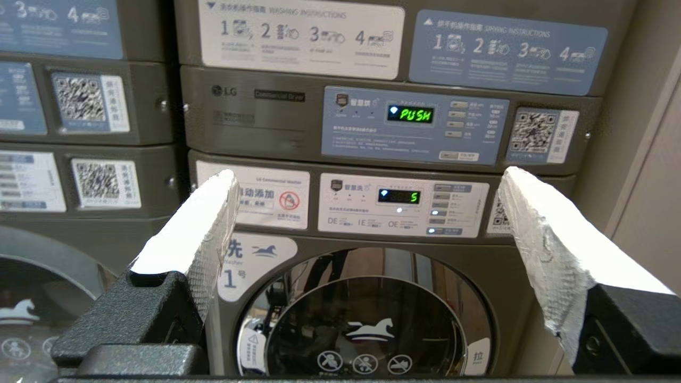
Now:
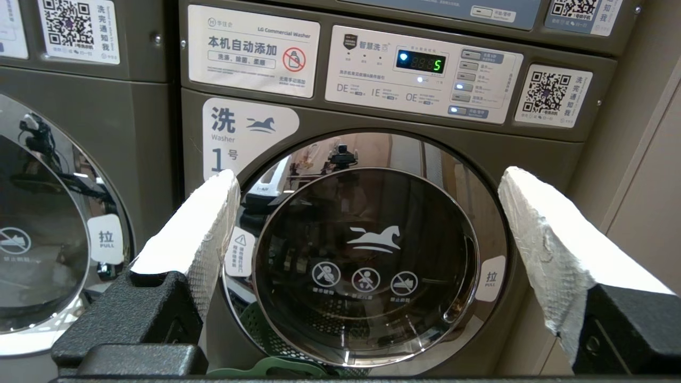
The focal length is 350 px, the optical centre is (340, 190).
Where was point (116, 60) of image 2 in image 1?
[138, 204]
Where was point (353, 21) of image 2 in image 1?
[337, 169]
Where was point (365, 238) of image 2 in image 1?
[362, 330]
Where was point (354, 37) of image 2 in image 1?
[340, 181]
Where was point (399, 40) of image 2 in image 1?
[378, 181]
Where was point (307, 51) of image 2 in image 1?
[300, 194]
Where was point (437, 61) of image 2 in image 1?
[413, 194]
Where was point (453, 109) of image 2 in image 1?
[431, 230]
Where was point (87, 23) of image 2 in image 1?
[113, 179]
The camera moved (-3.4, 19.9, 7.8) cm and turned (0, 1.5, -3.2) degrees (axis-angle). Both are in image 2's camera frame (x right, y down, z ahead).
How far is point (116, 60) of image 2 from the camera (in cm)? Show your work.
Same point in image 1: (138, 204)
Lens distortion: small
Corrected for the turn = (138, 204) rotated by (0, -1.5, 3.2) degrees = (125, 192)
Parallax in y = 192 − 60 = 132 px
Pixels from centre = 192 − 190 = 2 px
Depth = (focal length × move down − pixels from centre × move ahead) ÷ parallax = (350 × 19.9 − 2 × 7.8) ÷ 132 = (6965 − 15.6) ÷ 132 = 6949.4 ÷ 132 = 52.6 cm
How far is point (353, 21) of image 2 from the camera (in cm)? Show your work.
Same point in image 1: (337, 169)
Lens distortion: small
Corrected for the turn = (337, 169) rotated by (0, -1.5, 3.2) degrees = (329, 169)
Parallax in y = 169 − 21 = 148 px
Pixels from centre = 169 − 190 = -21 px
Depth = (focal length × move down − pixels from centre × move ahead) ÷ parallax = (350 × 19.9 − (-21) × 7.8) ÷ 148 = (6965 − (-163.8)) ÷ 148 = 7128.8 ÷ 148 = 48.2 cm
